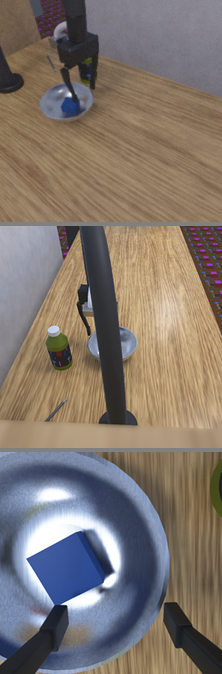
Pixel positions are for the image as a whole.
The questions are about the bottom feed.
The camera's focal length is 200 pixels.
How long would a straight line from the block at (x=67, y=568) to the bowl at (x=40, y=516) be?
A) 5.0 cm
B) 11.7 cm
C) 7.6 cm
D) 17.9 cm
A) 5.0 cm

Tell me the distance from the viewpoint to the point at (x=69, y=626).
A) 17.0 cm
B) 11.5 cm
C) 25.2 cm
D) 37.4 cm
A) 17.0 cm

Tell me the distance between the camera and the block at (x=67, y=568).
A) 14.6 cm
B) 31.4 cm
A) 14.6 cm

